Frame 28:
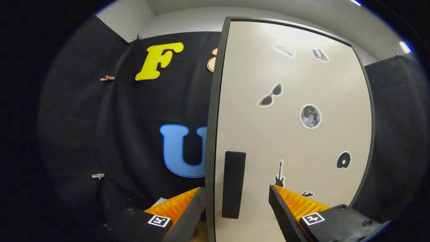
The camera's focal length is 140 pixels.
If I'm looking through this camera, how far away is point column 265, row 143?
roughly 0.213 meters
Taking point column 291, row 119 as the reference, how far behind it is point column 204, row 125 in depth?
roughly 0.512 meters
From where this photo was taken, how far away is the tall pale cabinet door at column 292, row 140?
roughly 0.204 meters
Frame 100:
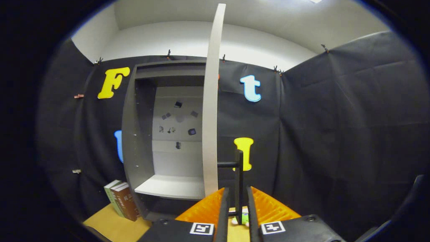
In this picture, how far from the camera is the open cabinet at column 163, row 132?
roughly 0.749 meters
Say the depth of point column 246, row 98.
roughly 0.916 meters
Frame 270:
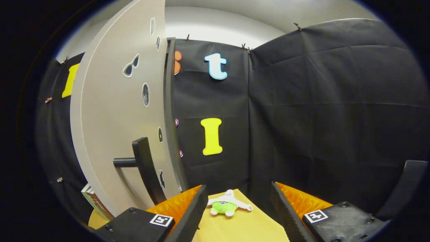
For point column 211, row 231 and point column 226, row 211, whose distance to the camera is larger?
point column 226, row 211
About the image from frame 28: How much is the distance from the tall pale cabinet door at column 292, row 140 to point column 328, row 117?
roughly 0.095 meters
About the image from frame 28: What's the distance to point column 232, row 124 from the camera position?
roughly 0.227 meters
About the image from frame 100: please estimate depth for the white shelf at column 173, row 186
roughly 0.553 meters
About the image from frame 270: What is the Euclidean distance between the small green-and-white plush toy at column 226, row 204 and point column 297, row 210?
roughly 0.495 meters
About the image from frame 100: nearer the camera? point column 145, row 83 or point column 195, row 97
point column 145, row 83
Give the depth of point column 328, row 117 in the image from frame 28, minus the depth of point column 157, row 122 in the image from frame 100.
-0.564 meters
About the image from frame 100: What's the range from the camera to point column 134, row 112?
roughly 0.554 meters
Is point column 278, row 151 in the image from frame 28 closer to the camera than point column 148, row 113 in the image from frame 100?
yes
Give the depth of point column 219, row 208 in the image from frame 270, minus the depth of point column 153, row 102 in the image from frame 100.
-0.314 meters
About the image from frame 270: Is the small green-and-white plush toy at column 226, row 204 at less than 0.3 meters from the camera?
no
